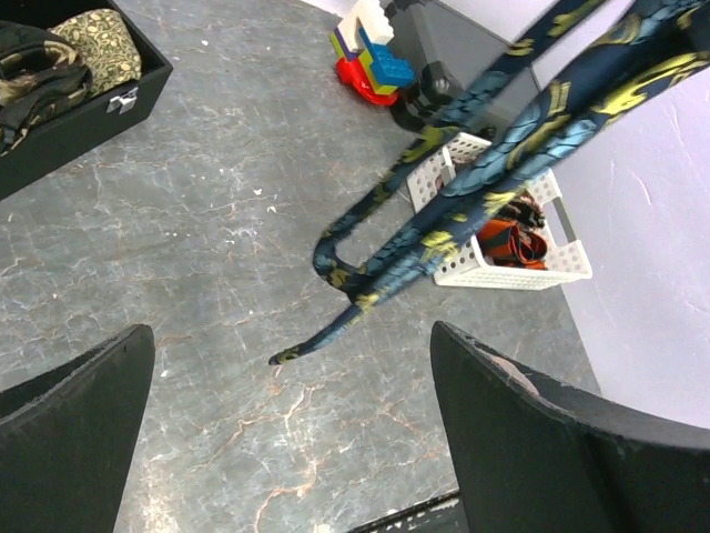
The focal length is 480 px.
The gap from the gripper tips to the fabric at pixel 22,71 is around 30.6 cm.
